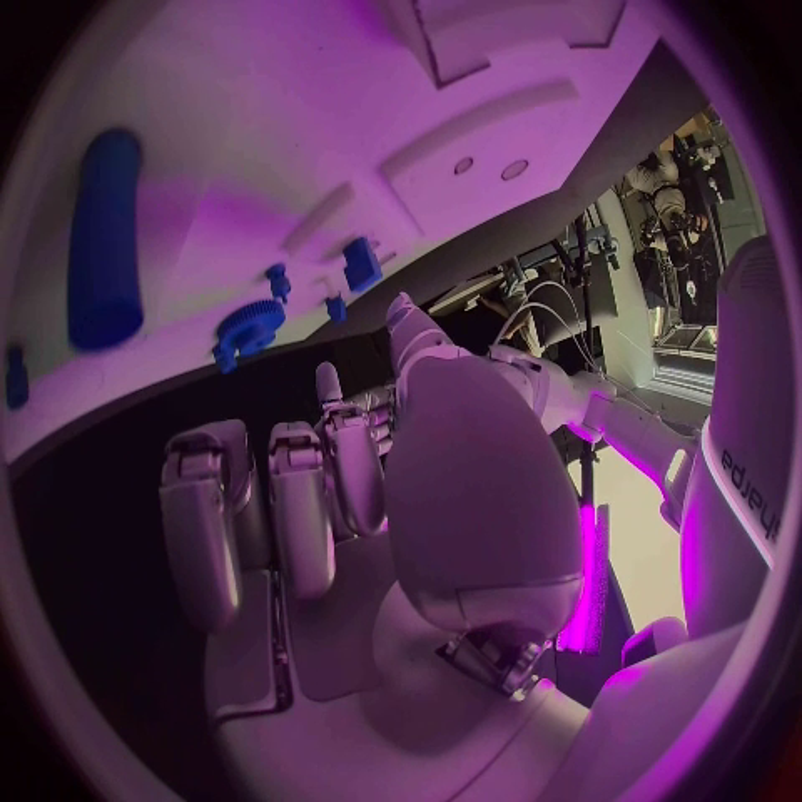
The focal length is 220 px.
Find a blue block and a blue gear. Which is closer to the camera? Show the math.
Blue block: at (363, 268), depth ≈ 13.5 cm
Blue gear: at (249, 329), depth ≈ 16.0 cm
Depths: 13.5 < 16.0
Answer: blue block
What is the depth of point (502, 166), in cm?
10.6
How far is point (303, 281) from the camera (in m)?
0.169
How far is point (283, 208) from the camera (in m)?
0.085
